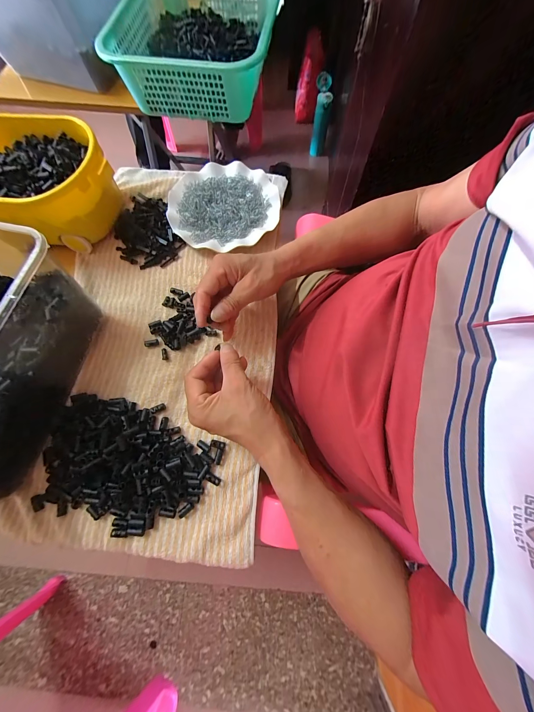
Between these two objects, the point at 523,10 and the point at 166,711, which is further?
the point at 166,711

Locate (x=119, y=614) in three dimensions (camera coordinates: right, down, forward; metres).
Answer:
(-0.408, 0.715, 0.676)

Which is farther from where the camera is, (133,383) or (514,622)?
(133,383)

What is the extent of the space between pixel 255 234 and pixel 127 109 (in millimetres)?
475

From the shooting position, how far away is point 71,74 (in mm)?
554

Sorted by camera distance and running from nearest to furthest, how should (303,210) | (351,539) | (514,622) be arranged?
(514,622) → (351,539) → (303,210)

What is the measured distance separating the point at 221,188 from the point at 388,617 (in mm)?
585

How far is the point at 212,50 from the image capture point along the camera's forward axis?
1.707 feet

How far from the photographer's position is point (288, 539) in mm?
274

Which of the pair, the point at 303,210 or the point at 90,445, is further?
the point at 303,210

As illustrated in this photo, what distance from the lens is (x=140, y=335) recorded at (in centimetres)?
36.5

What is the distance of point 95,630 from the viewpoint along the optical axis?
0.663 m

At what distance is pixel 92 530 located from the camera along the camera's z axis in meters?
0.291

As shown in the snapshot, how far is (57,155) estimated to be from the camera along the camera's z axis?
348 mm

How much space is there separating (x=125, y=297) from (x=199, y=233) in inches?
6.10

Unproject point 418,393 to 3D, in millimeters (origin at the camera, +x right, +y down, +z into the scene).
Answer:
(126, 31, 203)

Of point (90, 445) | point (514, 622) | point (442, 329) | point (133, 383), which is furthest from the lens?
point (133, 383)

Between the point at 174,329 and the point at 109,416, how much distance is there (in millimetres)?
140

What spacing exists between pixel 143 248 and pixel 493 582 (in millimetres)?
514

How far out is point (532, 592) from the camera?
13.6cm

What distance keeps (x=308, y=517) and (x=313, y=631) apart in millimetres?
719

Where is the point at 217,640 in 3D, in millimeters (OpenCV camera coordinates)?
(-133, 761, 653)

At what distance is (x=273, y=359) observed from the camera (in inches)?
13.84
